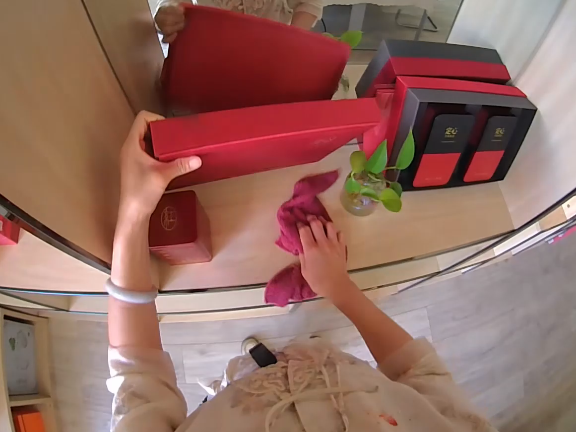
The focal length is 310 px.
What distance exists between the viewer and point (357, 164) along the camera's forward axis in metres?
0.46

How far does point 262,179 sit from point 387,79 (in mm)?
321

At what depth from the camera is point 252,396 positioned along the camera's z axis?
0.943 ft

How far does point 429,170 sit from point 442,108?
0.454 feet

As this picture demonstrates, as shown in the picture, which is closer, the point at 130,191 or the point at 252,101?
the point at 130,191

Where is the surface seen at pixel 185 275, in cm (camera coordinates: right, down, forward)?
(-18.7, 11.3, 53.5)

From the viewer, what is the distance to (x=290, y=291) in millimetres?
533

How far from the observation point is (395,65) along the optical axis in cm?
48.0

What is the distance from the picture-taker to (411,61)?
482 mm

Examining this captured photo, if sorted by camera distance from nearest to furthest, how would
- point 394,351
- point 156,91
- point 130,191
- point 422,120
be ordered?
point 130,191
point 394,351
point 422,120
point 156,91

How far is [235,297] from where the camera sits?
1.23 m

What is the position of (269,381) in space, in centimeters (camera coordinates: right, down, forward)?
(-1.9, 19.1, 31.4)

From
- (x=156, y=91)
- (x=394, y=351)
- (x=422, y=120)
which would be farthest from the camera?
(x=156, y=91)

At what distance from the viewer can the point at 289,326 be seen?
4.453ft

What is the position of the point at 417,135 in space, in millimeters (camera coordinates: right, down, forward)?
(243, -144, 517)

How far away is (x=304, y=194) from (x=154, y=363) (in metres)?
0.39

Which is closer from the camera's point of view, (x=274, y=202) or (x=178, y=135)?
(x=178, y=135)

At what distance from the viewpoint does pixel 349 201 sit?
0.60 meters

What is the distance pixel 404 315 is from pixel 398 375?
4.022ft

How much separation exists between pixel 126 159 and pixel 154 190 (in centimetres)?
4.9

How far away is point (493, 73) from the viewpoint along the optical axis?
0.51 metres

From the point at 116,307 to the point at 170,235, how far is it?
15.7 centimetres

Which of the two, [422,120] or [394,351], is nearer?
[394,351]
